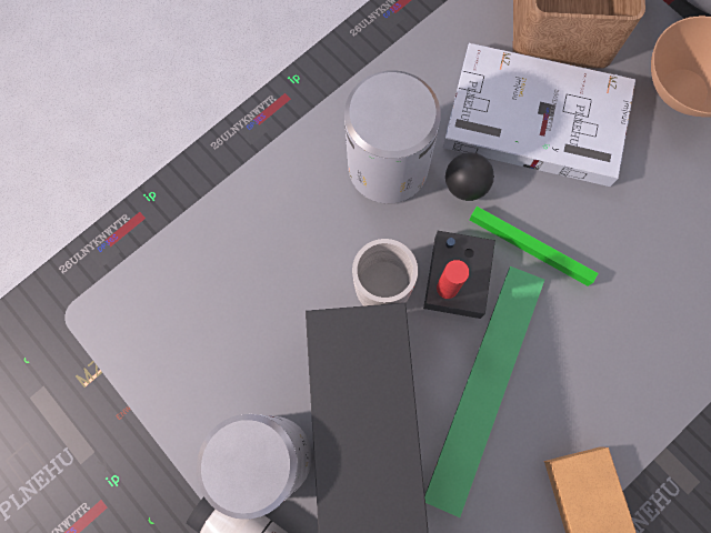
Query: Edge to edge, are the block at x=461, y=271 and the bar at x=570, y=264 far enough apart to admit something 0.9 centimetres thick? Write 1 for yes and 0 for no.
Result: 1
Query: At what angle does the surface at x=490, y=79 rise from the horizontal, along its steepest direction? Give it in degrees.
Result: 0 degrees.
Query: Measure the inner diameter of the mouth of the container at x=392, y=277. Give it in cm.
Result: 4.4 centimetres.
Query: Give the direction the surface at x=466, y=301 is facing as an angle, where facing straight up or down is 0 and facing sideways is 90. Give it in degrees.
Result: 0 degrees.
